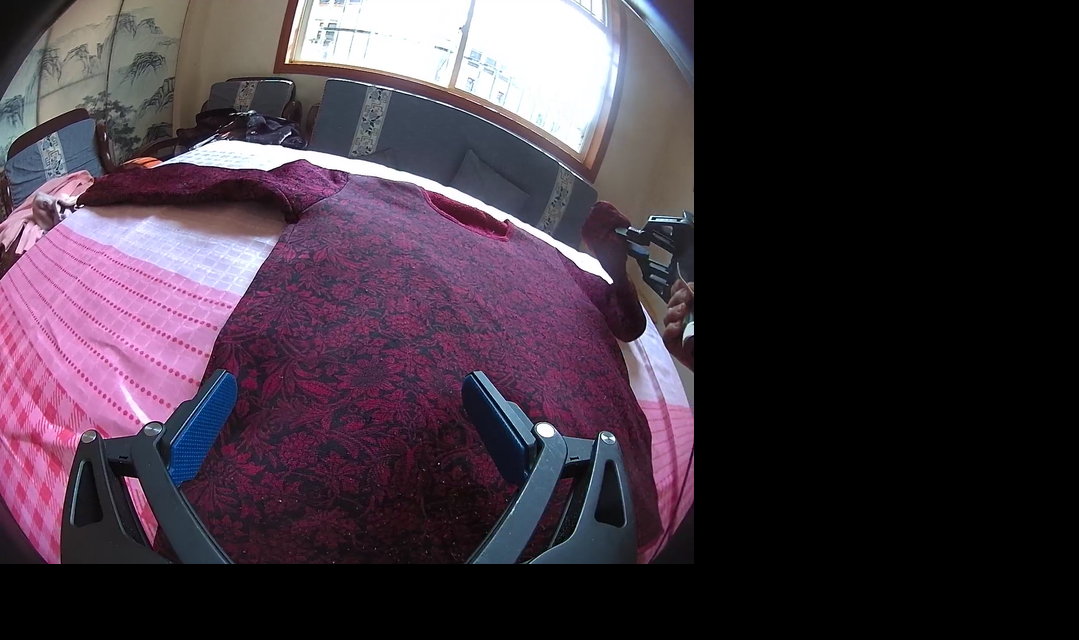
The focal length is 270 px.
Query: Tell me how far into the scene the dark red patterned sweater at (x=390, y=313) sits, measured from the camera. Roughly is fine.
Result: 18 cm
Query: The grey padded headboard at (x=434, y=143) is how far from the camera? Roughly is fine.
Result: 107 cm
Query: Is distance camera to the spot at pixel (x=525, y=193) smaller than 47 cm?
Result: No
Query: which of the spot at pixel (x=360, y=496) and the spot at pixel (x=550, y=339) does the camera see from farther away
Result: The spot at pixel (x=550, y=339)
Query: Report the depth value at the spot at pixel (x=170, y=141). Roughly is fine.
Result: 104 cm
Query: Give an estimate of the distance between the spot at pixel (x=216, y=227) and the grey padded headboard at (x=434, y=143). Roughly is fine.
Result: 117 cm
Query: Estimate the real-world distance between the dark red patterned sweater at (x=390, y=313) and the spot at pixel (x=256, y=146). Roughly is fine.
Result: 54 cm
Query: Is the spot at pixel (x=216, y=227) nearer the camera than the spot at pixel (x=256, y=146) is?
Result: Yes
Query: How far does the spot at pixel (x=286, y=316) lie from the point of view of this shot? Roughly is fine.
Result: 17 cm
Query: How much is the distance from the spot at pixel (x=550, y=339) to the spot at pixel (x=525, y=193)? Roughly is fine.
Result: 114 cm
